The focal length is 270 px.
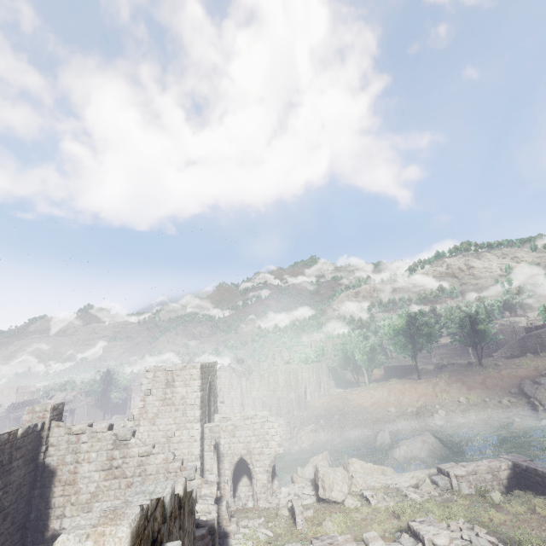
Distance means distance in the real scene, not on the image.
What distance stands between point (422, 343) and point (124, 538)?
5097 cm

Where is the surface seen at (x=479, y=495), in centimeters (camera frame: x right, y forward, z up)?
(1216, 1611, -1311)

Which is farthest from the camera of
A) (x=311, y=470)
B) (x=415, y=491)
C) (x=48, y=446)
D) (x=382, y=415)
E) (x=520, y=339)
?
(x=520, y=339)

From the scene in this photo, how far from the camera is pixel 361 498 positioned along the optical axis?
56.9 feet

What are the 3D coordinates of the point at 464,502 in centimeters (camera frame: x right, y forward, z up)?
(1061, 1512, -1273)

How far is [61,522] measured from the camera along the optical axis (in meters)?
14.1

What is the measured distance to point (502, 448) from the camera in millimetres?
30078

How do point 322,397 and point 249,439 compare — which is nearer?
point 249,439

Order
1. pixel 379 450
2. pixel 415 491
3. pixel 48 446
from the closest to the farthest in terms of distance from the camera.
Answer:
pixel 48 446
pixel 415 491
pixel 379 450

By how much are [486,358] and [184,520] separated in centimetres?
6731

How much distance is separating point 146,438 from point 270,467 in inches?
370

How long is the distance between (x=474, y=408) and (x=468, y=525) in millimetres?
32977

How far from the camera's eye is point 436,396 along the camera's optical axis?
4331cm

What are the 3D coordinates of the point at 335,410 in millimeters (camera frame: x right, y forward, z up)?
(10444, 45469, -22948)

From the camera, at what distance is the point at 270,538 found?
14.7 meters

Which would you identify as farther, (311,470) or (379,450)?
(379,450)

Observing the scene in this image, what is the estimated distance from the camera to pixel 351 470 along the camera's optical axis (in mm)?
22953

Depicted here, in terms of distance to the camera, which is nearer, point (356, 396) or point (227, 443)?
point (227, 443)

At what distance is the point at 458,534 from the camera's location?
480 inches

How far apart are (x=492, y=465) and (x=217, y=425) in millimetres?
18928

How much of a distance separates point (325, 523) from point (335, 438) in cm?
2552

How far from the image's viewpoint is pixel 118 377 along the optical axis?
75.8 m

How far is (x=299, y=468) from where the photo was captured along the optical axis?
25.0 m
